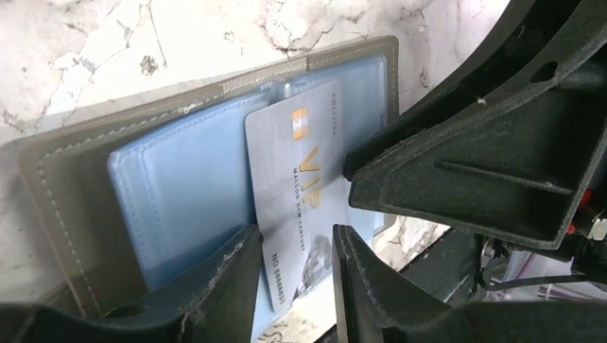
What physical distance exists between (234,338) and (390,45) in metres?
0.158

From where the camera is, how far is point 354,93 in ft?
0.579

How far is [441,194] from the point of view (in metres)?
0.157

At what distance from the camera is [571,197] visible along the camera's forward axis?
0.463 feet

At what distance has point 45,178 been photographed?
10.4 centimetres

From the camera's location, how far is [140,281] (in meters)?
0.126

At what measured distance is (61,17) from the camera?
0.099 m

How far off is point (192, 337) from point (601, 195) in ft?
0.513

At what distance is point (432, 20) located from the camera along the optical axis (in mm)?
228

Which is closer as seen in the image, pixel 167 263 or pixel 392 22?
pixel 167 263

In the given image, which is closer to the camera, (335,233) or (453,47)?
(335,233)

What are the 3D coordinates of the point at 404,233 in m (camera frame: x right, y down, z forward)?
(0.065, 0.040, 0.262)

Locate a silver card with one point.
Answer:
(295,185)

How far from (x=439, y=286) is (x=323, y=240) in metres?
0.191

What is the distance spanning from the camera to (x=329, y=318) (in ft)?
0.719

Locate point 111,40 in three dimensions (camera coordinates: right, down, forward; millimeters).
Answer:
(-50, -34, 108)

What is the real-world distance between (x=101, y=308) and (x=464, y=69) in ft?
0.528
